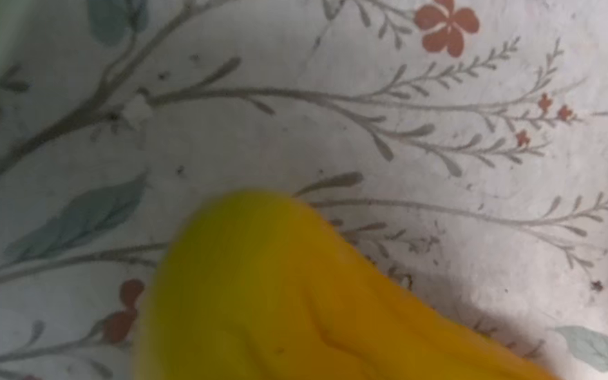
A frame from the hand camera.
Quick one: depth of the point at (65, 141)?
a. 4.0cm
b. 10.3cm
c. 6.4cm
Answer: b. 10.3cm
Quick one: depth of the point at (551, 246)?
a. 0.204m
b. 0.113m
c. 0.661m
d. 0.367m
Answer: b. 0.113m
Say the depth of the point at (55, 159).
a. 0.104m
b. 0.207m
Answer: a. 0.104m
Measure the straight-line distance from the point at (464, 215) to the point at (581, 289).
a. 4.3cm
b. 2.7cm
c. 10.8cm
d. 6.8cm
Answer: a. 4.3cm
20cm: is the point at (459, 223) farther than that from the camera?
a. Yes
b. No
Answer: b. No
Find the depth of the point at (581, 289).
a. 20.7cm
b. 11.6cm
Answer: b. 11.6cm
